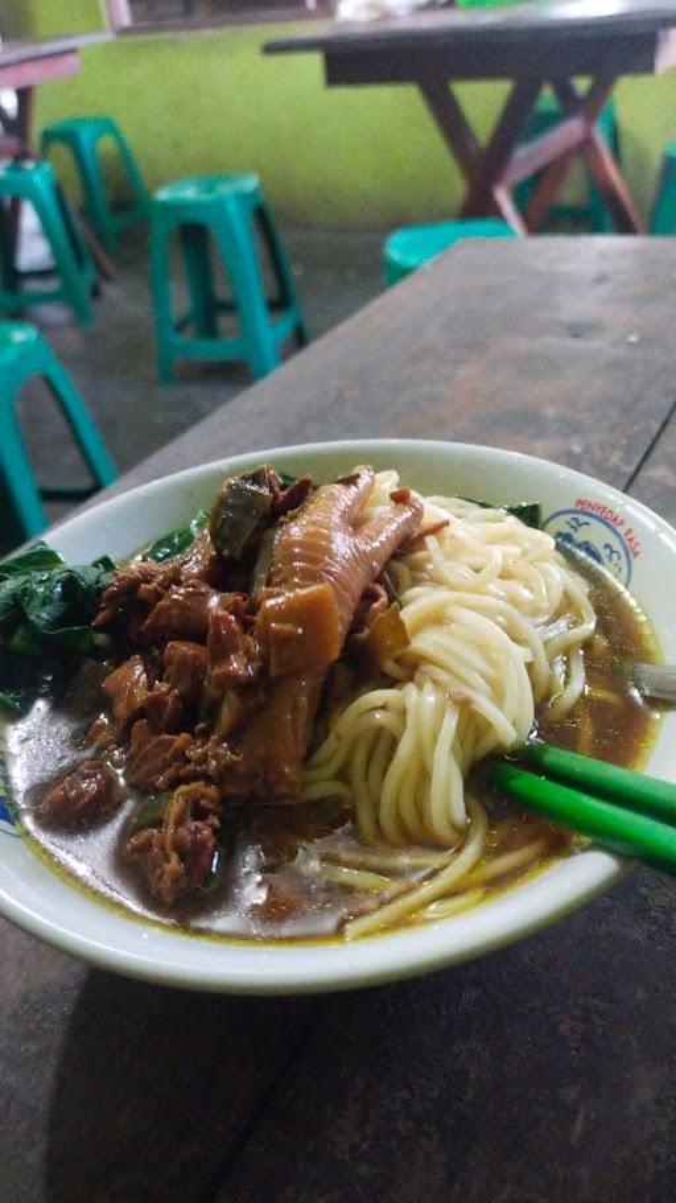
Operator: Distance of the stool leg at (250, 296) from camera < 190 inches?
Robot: Yes.
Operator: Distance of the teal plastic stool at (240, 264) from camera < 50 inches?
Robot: No.
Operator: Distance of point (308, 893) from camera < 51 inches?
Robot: Yes.
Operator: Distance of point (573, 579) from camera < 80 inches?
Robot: Yes.
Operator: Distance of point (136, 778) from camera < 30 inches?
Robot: No.
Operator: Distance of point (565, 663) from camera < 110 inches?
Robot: Yes.
